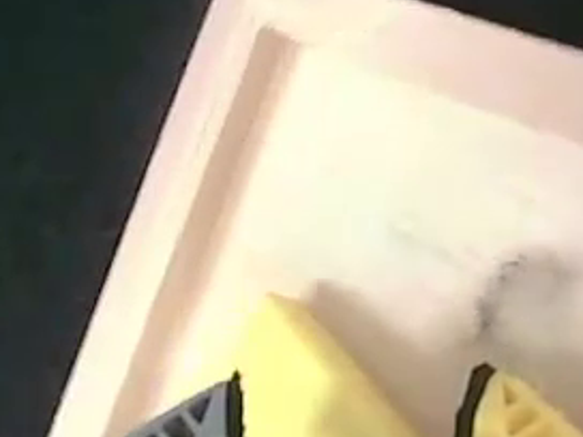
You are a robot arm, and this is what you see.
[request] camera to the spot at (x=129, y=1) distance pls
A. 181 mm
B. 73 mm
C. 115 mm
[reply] A.
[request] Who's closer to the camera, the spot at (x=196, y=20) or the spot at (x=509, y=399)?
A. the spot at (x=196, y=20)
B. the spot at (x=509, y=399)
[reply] B.
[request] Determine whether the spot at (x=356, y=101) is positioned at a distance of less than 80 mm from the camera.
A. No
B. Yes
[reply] A.
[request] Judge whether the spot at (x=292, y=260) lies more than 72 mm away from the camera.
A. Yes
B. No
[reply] A.
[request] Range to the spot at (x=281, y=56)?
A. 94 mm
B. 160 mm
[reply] B.
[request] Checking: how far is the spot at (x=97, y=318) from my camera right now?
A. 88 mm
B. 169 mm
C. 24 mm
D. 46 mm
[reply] B.
